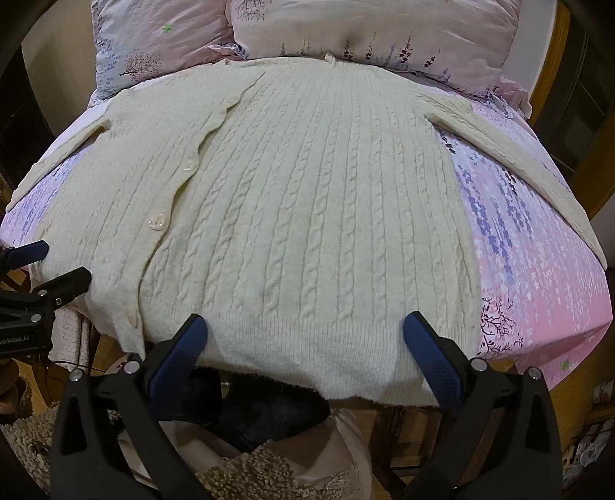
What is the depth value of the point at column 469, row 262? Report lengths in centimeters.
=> 12.6 centimeters
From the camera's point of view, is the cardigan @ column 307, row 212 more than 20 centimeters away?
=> no
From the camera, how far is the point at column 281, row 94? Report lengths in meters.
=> 0.227 meters
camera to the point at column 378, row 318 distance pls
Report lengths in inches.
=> 4.4 inches
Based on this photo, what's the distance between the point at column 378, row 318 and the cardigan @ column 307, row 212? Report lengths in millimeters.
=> 73 millimeters
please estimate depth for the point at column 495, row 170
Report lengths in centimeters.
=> 19.6 centimeters
